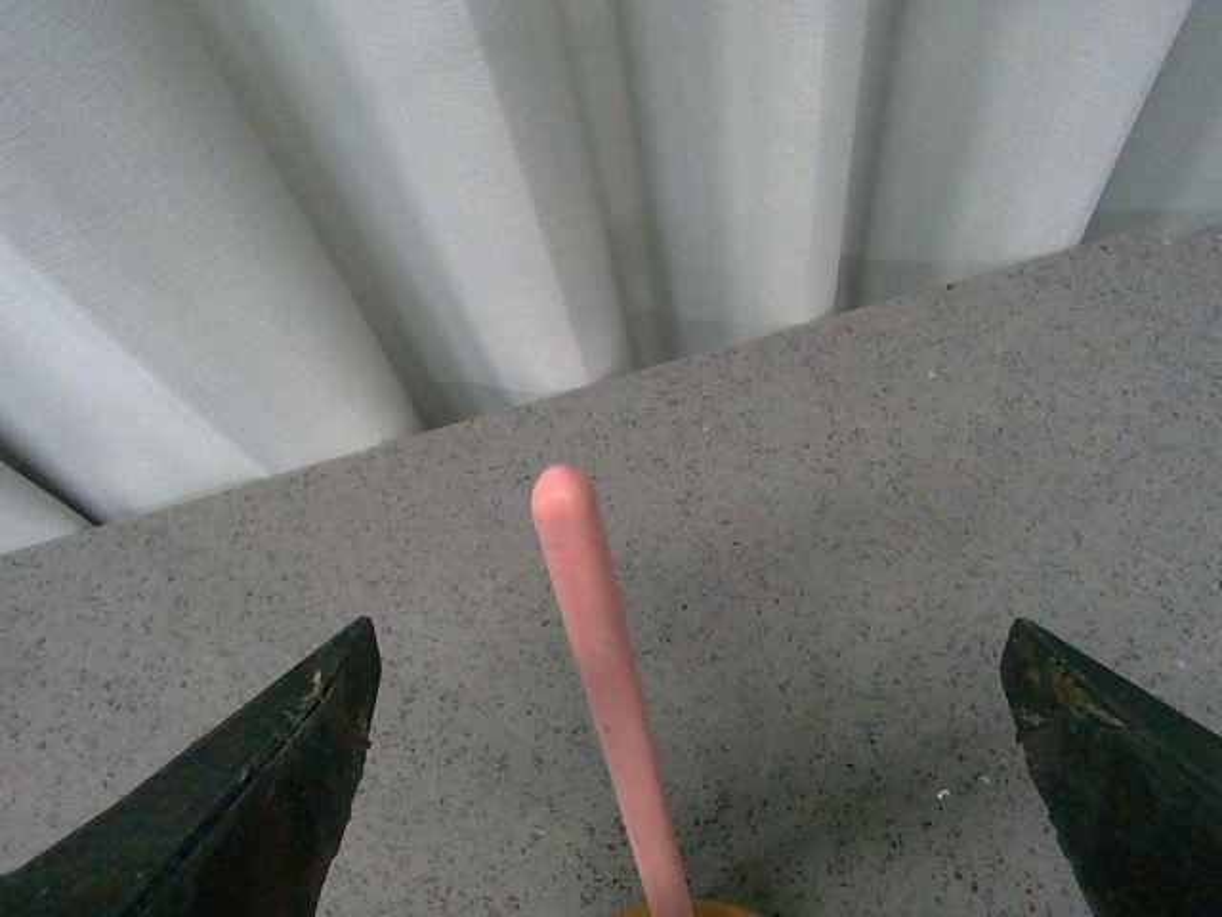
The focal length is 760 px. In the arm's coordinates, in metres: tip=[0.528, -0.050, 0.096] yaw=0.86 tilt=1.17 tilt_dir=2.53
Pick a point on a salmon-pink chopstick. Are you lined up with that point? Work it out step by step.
Salmon-pink chopstick: at (608, 690)
Where the gripper would land, going straight down: (749, 869)
Gap right in the image: about -0.009 m
Gap up in the image: about -0.005 m, after correcting for the viewing angle (in raw pixels, the point is above the landing spot)
Image right, in the arm's axes = (cos(yaw), sin(yaw)) = (cos(0.86), sin(0.86)) = (0.652, 0.758)
Image up, in the arm's axes = (-sin(yaw), cos(yaw)) = (-0.758, 0.652)
Move = gap right * image right + gap up * image up = -0.009 * (0.652, 0.758) + (-0.005) * (-0.758, 0.652) = (-0.002, -0.010) m
Target = tip + move = (0.528, -0.050) + (-0.002, -0.010) = (0.526, -0.060) m
Distance to move = sqrt((-0.002)^2 + (-0.010)^2) = 0.010 m
Lined up (within 0.02 m)? 0.010 < 0.02, so yes
